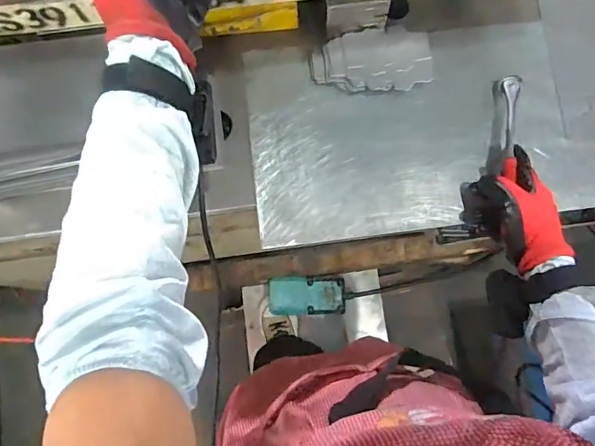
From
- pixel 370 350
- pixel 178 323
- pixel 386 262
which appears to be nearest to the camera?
pixel 178 323

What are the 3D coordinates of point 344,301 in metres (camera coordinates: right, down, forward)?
(0.135, 0.222, 1.387)

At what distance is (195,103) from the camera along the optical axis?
0.409 meters

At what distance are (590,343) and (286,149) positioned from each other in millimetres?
400

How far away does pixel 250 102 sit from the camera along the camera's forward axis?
638 millimetres

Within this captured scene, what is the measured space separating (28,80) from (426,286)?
1.174 metres

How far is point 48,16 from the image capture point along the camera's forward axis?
55.5 cm

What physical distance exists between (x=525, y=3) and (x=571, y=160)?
0.228m

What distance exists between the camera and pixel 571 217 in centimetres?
88.2

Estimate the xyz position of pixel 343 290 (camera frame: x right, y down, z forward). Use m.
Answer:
(0.130, 0.193, 1.385)

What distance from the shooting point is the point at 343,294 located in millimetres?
1385

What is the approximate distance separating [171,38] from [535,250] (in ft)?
1.302

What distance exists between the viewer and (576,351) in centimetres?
43.1

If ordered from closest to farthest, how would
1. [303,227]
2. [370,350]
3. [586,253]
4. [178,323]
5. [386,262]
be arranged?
[178,323] → [303,227] → [370,350] → [386,262] → [586,253]

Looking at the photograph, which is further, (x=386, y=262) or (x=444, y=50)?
(x=386, y=262)

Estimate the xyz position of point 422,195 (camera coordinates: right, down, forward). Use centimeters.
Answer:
(15.9, -3.5, 61.3)

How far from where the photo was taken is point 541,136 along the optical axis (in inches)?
24.44

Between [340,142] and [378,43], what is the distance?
136 millimetres

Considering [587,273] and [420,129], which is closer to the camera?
[420,129]

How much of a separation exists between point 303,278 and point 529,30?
85.7cm

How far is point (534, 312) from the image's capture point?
47.0 cm

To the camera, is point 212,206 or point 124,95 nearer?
point 124,95

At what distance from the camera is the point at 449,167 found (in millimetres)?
619
